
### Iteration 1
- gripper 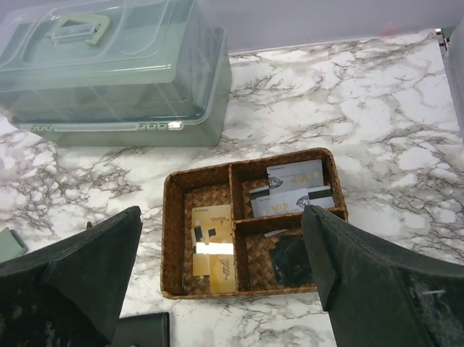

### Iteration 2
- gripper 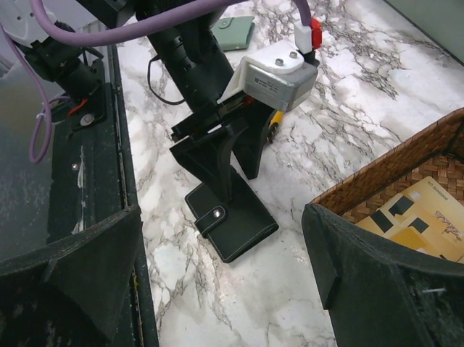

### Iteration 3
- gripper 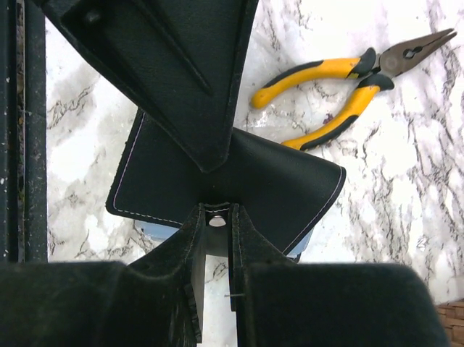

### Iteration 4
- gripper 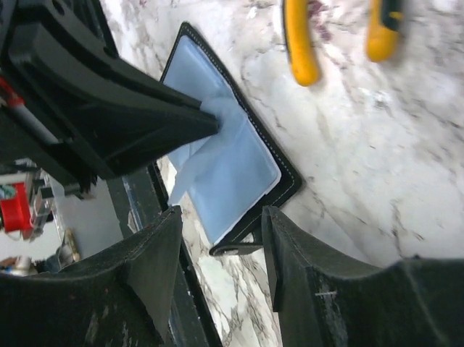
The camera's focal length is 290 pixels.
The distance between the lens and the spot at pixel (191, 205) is 10 inches.
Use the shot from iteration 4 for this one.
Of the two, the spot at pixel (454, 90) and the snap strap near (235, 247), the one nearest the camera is the spot at pixel (454, 90).
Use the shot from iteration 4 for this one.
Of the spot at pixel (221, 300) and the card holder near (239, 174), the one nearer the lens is the card holder near (239, 174).
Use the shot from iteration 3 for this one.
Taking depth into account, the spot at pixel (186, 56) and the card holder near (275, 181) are 3 inches apart.
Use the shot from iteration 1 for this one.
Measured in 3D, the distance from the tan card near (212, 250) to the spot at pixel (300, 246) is 5 inches.
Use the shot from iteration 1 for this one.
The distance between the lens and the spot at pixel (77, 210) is 23 inches.
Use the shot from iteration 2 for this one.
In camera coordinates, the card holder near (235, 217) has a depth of 13 inches.
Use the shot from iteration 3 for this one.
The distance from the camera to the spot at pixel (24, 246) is 8 inches.
